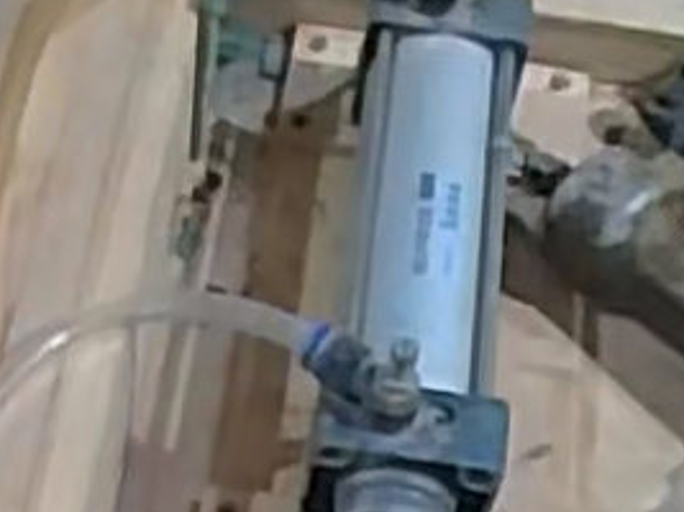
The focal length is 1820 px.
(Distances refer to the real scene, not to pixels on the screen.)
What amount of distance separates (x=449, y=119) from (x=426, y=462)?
0.486 ft

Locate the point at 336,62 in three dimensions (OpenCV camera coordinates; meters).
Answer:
(-0.002, -0.080, 0.757)

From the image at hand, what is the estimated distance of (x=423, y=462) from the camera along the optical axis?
568mm

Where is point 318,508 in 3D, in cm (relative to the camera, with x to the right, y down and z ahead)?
(-0.7, 8.2, 59.0)

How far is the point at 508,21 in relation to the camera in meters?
0.69

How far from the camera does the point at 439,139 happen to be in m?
0.65

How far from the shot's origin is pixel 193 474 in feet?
2.11

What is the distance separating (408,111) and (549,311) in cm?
9.9

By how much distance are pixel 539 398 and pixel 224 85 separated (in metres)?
0.19

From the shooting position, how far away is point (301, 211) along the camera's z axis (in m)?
0.71

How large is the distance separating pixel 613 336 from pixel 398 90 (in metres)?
0.13

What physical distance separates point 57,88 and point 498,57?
16.9cm

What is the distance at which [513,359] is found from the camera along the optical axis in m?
0.69

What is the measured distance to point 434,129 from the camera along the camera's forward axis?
2.156 ft

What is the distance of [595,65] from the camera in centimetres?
77.0

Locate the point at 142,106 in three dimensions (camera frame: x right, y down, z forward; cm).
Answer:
(-6.9, -5.2, 62.8)

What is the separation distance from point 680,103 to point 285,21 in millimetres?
164

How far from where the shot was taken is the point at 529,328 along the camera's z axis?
696 millimetres
